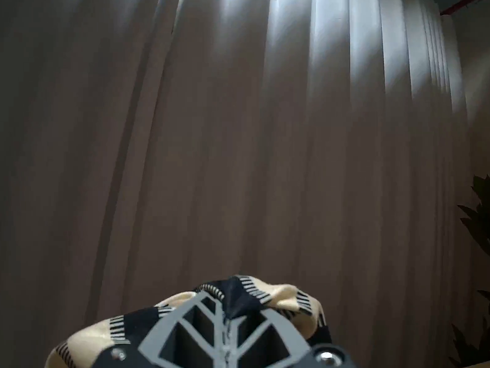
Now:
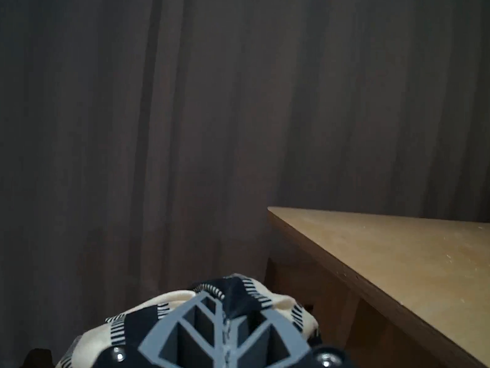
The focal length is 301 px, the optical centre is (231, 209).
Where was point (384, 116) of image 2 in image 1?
[325, 267]
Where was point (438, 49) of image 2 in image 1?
[369, 203]
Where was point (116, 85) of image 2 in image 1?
[71, 247]
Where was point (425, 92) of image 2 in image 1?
[361, 242]
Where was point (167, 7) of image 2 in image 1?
[126, 179]
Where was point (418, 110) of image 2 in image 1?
[356, 259]
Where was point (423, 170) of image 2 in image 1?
[368, 314]
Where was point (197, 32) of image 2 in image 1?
[153, 201]
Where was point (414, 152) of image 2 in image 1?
[357, 298]
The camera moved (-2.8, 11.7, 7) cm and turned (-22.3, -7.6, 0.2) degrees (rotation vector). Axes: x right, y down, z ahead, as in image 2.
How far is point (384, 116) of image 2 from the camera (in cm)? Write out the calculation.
In image 1: (325, 267)
Lens distortion: too large to triangulate
Depth ≈ 109.1 cm
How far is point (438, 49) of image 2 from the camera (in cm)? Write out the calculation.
In image 1: (369, 203)
Lens distortion: too large to triangulate
Depth ≈ 104.8 cm
